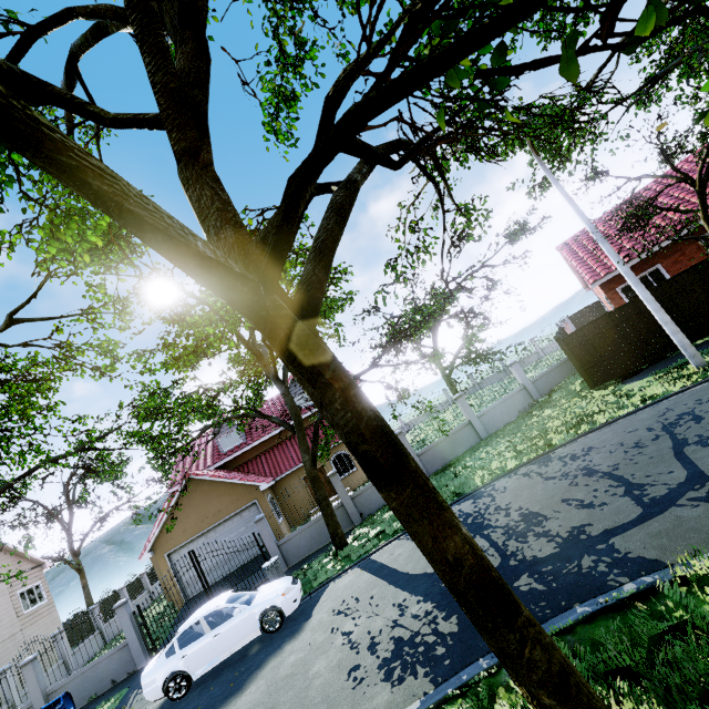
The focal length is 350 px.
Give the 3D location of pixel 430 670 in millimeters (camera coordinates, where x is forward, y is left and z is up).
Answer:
(5438, -1164, -4851)

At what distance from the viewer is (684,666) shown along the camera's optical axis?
357cm

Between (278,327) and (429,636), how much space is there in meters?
6.56

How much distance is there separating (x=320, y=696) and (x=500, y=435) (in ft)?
41.0

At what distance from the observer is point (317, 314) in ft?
11.1

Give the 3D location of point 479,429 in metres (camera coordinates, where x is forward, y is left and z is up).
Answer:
(17.64, -6.20, -3.72)

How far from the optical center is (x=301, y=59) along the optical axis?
7371mm

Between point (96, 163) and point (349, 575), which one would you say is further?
point (349, 575)

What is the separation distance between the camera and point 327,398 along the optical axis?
9.00ft

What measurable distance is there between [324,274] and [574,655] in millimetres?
5518

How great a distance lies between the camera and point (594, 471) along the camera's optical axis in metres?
8.42

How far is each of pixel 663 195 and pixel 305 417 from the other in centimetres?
2512

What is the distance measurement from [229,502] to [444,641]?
637 inches

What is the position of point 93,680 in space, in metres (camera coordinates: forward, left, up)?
(13.28, 9.77, -12.22)

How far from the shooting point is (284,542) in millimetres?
15375

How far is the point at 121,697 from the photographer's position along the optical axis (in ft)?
38.5

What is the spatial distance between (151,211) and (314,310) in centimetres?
162

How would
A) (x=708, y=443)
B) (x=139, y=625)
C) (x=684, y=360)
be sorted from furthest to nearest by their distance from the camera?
(x=139, y=625), (x=684, y=360), (x=708, y=443)

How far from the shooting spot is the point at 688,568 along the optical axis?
4.46 metres

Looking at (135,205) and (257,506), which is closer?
(135,205)

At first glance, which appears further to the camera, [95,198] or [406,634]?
[406,634]

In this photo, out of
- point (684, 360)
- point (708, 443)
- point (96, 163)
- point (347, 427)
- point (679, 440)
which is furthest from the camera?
point (684, 360)

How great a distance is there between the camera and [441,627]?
6219 millimetres
